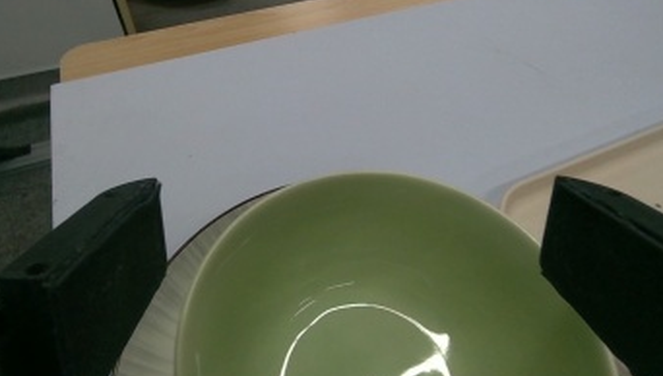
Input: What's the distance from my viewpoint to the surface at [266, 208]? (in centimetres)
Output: 14.7 centimeters
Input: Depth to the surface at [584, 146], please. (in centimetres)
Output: 28.5 centimeters
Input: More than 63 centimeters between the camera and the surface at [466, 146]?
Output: no
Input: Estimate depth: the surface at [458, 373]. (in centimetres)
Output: 16.9 centimeters
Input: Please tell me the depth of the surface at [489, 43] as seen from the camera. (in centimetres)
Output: 36.7 centimeters
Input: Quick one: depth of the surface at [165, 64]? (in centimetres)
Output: 32.4 centimeters
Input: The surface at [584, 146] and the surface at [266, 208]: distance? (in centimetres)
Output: 23.7 centimeters
